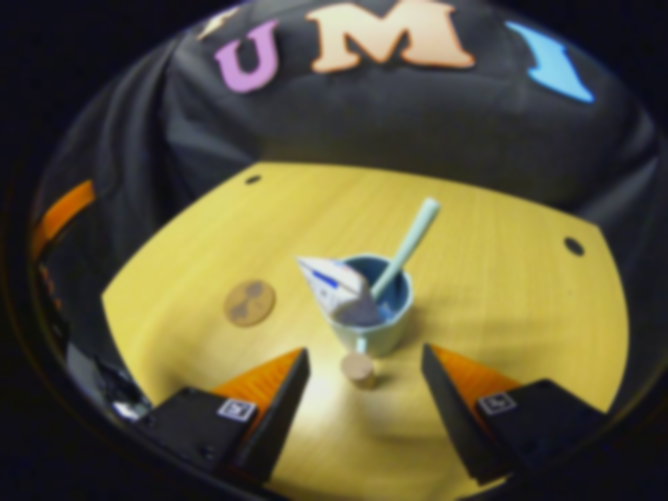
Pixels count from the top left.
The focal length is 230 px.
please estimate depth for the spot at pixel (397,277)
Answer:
Around 18.6 cm.
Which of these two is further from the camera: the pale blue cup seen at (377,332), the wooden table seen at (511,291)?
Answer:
The wooden table is the more distant one.
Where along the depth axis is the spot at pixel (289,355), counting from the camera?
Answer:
12.8 cm, roughly.
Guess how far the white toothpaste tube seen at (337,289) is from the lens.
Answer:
Maybe 10.8 cm.
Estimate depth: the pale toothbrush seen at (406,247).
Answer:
Somewhere near 15.8 cm.
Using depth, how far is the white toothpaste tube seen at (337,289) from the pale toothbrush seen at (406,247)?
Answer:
Roughly 7.6 cm.
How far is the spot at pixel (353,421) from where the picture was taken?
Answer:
16.3 cm from the camera.
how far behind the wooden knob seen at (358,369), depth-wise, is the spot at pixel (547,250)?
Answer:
The spot at pixel (547,250) sits 12.6 cm further back.
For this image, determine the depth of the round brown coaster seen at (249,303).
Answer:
29.6 cm or so.
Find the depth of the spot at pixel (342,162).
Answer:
It's roughly 56.8 cm from the lens.
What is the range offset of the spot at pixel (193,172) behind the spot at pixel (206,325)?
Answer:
That's about 53.7 cm.
